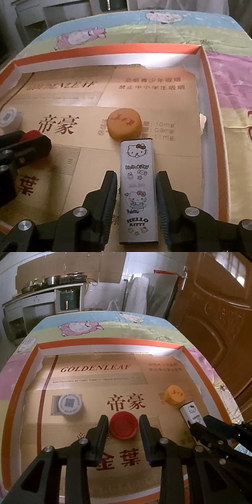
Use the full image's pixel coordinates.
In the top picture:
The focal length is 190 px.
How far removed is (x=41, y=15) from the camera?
4.755ft

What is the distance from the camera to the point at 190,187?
12.5 centimetres

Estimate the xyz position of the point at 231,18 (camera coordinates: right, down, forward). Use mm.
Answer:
(274, -288, 371)

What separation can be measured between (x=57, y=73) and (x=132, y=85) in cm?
12.6

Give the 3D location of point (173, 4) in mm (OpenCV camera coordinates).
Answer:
(290, -784, 981)

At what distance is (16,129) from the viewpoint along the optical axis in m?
0.19

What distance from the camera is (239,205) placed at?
0.11 metres

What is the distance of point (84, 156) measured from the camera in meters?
0.15

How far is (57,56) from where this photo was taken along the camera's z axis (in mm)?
249

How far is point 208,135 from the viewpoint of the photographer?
0.14m

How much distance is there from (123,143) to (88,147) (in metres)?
0.04

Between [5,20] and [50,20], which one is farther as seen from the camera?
[5,20]

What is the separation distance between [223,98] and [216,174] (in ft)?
0.34

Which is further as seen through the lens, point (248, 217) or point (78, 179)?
point (78, 179)

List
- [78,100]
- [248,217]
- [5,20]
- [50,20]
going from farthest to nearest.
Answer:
1. [5,20]
2. [50,20]
3. [78,100]
4. [248,217]

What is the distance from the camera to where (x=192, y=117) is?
16.4cm

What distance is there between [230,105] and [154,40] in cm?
18.3
